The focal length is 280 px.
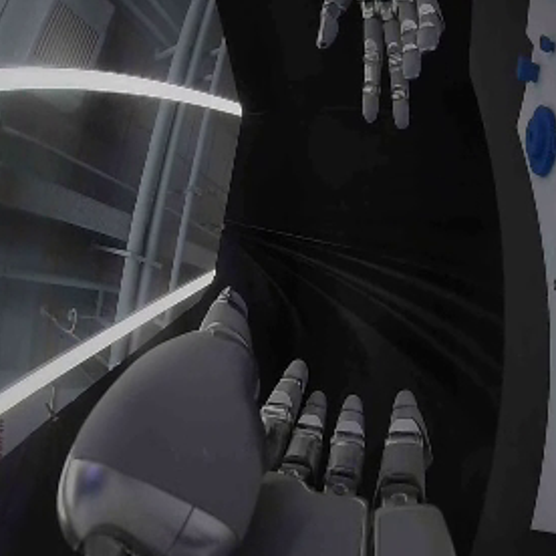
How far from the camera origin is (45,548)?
14.82 inches

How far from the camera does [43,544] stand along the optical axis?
0.381m

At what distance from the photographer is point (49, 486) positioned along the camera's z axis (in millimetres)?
509

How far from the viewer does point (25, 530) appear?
0.378 m

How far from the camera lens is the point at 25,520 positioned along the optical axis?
0.396 meters
